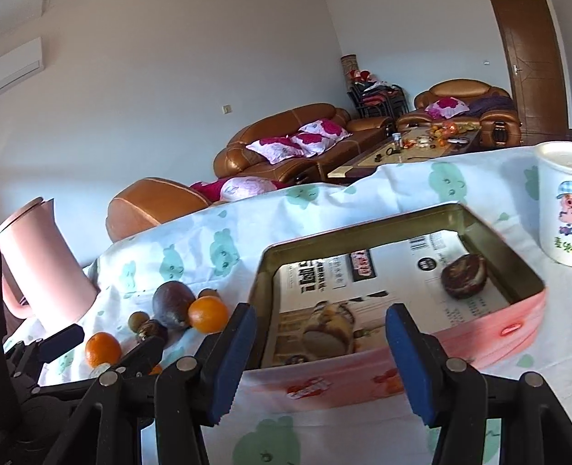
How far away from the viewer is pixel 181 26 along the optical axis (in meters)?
2.191

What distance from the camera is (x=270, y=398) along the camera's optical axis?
151mm

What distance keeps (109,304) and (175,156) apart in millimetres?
2357

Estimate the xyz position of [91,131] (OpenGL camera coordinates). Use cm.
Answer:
(-167.3, 83.6, -184.0)

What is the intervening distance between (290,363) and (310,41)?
14.345 feet

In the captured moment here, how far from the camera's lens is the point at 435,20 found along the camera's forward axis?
108.19 inches

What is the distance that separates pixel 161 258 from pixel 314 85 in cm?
385.2

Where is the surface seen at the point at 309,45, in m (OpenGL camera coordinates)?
(0.256, 2.711, -3.427)

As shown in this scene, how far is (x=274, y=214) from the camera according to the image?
336 mm

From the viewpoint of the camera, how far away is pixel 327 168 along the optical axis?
2.379 metres

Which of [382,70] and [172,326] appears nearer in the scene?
[172,326]

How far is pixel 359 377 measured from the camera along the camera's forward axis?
0.135 metres

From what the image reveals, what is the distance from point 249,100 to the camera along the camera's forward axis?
292.1cm

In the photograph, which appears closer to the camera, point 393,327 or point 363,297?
point 393,327

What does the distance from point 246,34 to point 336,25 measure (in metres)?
1.961

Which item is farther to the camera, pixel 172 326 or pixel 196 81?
pixel 196 81

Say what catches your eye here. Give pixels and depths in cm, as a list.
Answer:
- pink tin (458, 336): 11.8 cm

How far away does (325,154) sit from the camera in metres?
2.502
